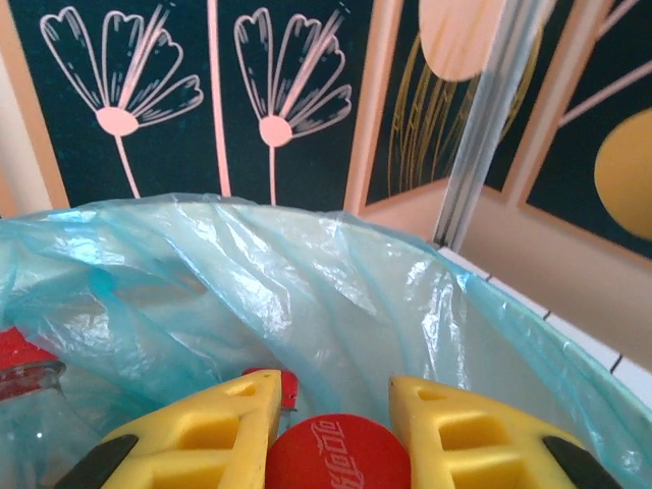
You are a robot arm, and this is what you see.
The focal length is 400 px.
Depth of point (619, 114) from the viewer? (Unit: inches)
20.4 in

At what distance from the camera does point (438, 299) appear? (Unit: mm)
156 mm

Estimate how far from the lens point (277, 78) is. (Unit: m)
0.375 m

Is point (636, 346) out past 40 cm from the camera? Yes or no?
yes

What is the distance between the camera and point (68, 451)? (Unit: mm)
157 mm

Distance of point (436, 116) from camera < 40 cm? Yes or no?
no

